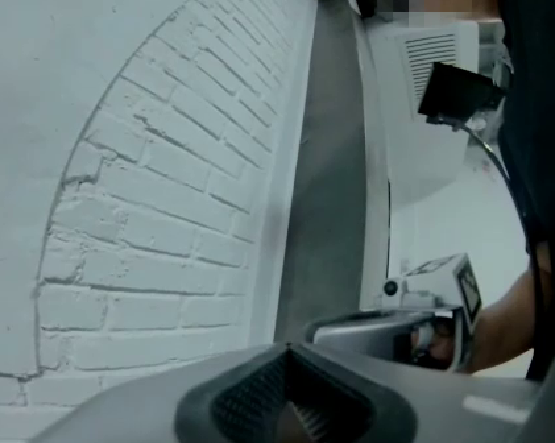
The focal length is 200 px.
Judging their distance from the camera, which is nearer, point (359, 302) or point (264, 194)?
point (359, 302)

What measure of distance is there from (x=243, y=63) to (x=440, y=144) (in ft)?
7.478

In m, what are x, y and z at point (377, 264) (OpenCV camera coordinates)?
(0.279, 0.114, 0.508)

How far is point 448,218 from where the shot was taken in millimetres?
2203

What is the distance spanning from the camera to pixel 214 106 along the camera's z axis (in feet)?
1.264

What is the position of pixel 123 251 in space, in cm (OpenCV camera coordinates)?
(-22.2, 3.7, 24.1)

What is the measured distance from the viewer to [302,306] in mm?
427

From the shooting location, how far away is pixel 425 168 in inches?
86.82

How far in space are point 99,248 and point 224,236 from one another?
22.5 cm

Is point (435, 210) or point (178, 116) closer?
point (178, 116)

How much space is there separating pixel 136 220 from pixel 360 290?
419mm

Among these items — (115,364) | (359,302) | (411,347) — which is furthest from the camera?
(359,302)

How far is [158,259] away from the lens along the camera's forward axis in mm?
285

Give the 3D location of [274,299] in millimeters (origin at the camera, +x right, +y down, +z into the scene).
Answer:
(-6, 193, 464)

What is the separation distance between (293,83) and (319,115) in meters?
0.171

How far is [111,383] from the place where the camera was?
0.184 m

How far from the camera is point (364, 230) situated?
1.333 feet

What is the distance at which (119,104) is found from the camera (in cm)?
23.7

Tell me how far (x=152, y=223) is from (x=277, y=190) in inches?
12.68

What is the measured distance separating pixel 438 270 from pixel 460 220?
2.979 m

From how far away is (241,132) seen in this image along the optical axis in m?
0.449

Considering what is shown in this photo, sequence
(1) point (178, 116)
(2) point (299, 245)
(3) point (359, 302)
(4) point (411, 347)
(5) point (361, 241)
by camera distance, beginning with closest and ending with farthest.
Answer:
(4) point (411, 347), (1) point (178, 116), (3) point (359, 302), (5) point (361, 241), (2) point (299, 245)

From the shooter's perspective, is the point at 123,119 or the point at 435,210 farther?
the point at 435,210
